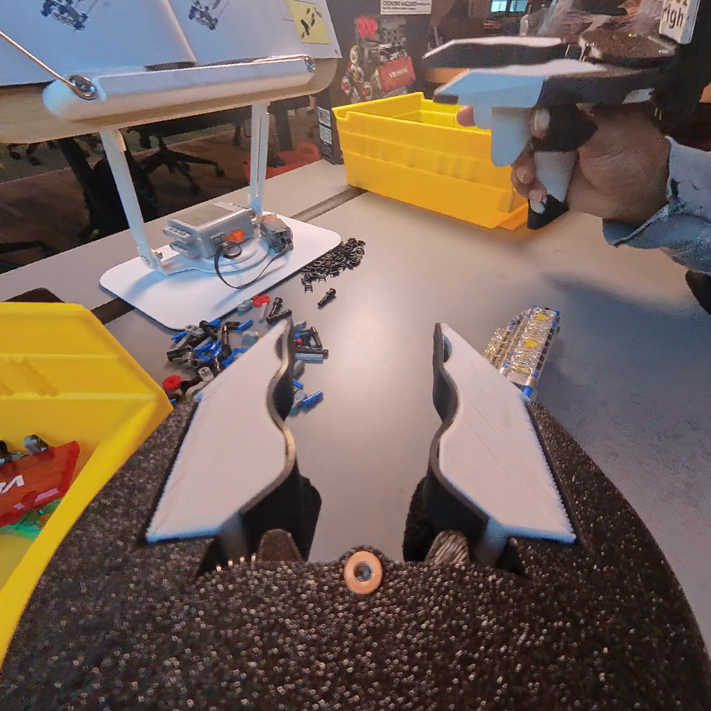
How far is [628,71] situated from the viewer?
7.93 inches

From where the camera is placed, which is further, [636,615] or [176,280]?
[176,280]

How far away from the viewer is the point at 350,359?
0.266 meters

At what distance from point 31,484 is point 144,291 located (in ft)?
0.683

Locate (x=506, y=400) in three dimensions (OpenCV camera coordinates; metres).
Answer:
(0.042, 0.013, 0.090)

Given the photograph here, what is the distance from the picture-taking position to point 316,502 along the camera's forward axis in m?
0.185

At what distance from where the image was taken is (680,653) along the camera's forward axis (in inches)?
1.75

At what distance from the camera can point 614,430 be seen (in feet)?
0.684

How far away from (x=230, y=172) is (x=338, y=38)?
2.594 meters

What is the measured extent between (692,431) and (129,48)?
42.4cm

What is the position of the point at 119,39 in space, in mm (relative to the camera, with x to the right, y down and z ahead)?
(-139, -187, 209)

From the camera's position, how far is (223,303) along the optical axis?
1.046ft

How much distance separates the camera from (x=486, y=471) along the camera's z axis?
0.233 ft

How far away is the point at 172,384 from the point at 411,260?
26.6cm

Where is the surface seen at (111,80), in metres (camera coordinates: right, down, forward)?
(-0.140, -0.157, 0.201)

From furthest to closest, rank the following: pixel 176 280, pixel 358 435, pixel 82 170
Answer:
1. pixel 82 170
2. pixel 176 280
3. pixel 358 435

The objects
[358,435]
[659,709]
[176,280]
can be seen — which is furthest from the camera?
[176,280]

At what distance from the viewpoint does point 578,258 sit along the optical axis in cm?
36.6

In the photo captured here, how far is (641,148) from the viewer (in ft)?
0.777

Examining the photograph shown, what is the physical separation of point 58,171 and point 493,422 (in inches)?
160.24

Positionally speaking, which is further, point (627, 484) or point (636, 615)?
point (627, 484)

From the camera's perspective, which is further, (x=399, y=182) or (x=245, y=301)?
(x=399, y=182)

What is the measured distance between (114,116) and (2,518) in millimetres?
235
